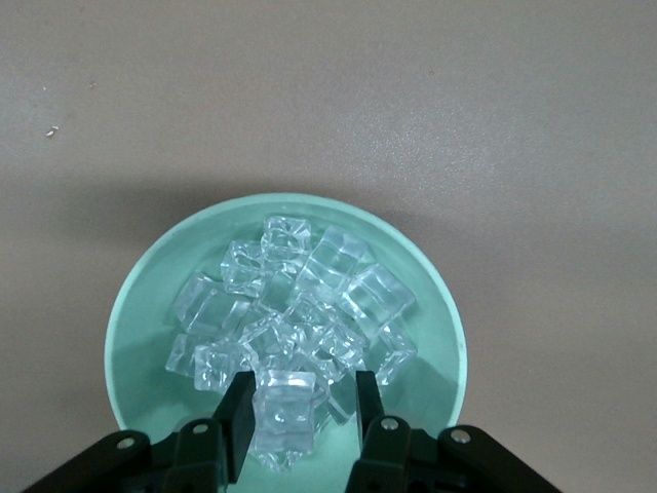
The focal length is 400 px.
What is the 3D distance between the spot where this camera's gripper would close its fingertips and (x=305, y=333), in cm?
2.4

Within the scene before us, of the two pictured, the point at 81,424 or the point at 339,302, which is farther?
the point at 81,424

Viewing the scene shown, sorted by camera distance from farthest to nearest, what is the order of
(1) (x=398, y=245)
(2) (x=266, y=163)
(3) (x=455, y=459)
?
(2) (x=266, y=163)
(1) (x=398, y=245)
(3) (x=455, y=459)

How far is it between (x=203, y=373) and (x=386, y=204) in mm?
111

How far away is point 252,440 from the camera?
6.25 inches

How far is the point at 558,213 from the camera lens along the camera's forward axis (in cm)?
18.7

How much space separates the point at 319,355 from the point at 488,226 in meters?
0.10

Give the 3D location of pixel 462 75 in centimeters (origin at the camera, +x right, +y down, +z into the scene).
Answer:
(5.9, -7.8, 17.7)

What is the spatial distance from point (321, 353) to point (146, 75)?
147 millimetres

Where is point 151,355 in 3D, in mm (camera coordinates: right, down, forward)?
(-75, 45, 165)

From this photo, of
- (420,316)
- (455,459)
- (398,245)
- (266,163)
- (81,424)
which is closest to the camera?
(455,459)

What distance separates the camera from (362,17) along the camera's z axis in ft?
0.57

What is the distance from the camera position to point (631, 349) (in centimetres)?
19.7

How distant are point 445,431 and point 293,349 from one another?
77 millimetres

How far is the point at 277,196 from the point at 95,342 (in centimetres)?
13.4

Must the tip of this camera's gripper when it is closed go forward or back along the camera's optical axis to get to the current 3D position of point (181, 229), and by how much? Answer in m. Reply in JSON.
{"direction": "back", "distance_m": 0.022}

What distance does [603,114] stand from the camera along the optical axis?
7.06 inches

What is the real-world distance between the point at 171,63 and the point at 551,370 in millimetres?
234

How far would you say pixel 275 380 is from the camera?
0.527 feet

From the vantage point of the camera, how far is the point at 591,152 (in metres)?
0.18

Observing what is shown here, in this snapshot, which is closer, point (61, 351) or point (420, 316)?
point (420, 316)

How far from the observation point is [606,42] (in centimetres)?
17.4

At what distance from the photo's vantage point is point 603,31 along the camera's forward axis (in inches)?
6.84

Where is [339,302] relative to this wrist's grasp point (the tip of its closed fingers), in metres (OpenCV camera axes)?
(0.014, -0.037, 0.004)

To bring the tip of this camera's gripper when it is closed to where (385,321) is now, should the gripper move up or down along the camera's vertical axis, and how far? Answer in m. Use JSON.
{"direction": "up", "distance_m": 0.029}

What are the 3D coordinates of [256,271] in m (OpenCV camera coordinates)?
(-0.031, 0.010, 0.166)

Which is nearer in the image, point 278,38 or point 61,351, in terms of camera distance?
point 278,38
